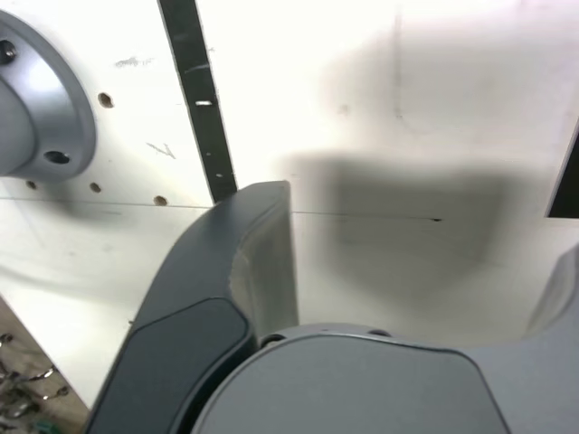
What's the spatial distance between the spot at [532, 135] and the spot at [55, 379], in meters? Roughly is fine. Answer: 2.75 m.
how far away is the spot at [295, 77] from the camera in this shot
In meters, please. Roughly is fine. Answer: 0.17 m.
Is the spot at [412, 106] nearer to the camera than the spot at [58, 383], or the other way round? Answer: The spot at [412, 106].
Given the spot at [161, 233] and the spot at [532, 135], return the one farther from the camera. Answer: The spot at [161, 233].
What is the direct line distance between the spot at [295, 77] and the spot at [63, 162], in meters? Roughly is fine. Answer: 0.16 m.
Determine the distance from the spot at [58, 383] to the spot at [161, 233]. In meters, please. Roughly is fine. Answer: 2.59 m.
